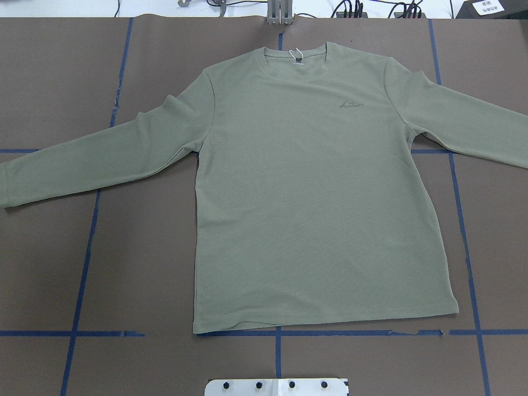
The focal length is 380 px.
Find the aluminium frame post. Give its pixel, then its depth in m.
(279, 12), 0.987 m
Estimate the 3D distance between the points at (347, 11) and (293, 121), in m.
0.45
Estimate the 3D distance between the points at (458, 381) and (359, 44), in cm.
82.0
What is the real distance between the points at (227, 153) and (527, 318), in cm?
72.2
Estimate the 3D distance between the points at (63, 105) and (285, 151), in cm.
55.4
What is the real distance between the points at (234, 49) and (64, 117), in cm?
45.0
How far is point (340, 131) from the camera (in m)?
0.92
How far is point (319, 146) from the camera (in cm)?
90.2
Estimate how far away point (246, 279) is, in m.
0.79
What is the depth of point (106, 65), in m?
0.98
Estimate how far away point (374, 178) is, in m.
0.88
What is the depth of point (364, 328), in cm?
76.3
